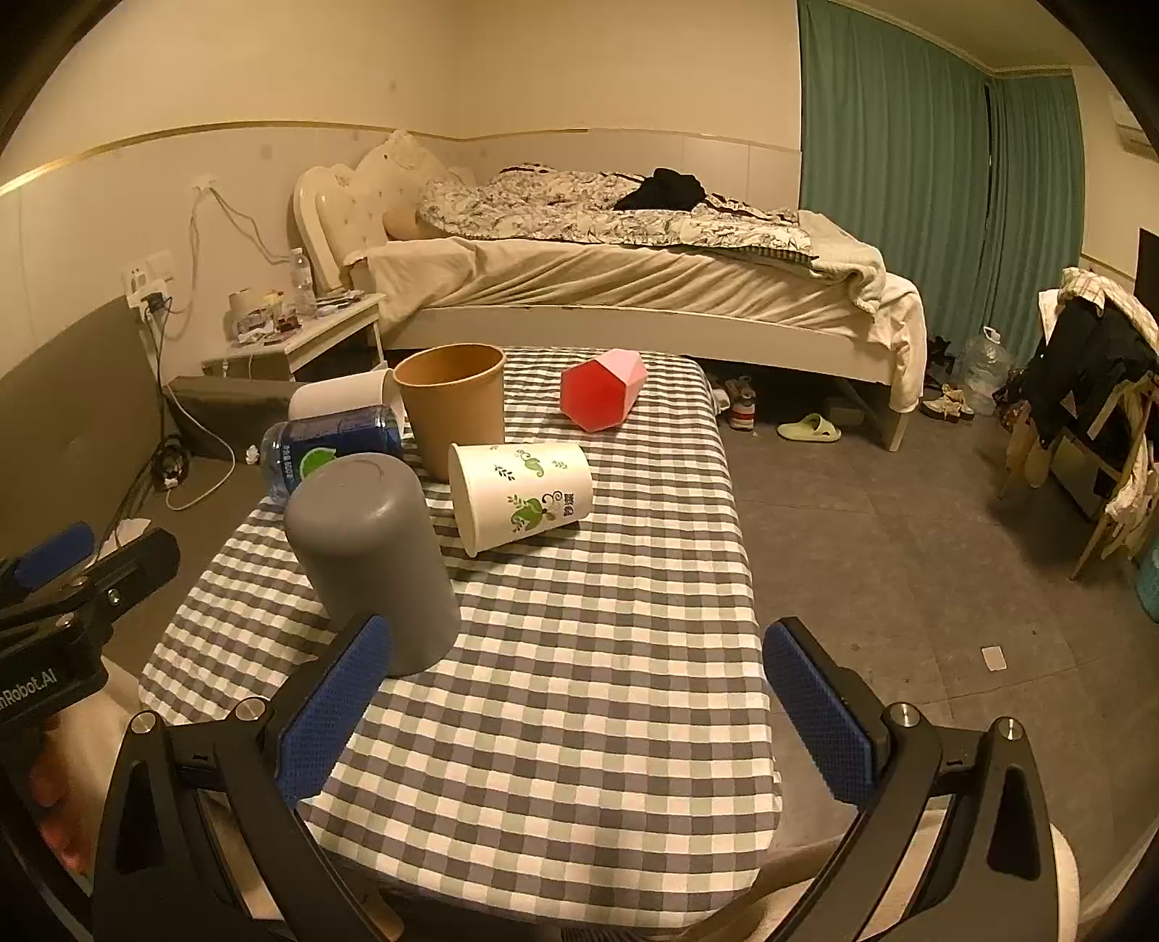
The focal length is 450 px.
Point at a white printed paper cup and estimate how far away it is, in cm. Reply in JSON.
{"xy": [508, 492], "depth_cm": 25.2}
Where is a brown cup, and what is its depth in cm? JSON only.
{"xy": [453, 387], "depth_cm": 29.4}
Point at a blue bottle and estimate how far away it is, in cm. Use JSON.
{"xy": [295, 446], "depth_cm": 28.1}
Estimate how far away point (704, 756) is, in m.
0.173
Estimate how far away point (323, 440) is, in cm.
28.7
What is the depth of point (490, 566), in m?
0.275
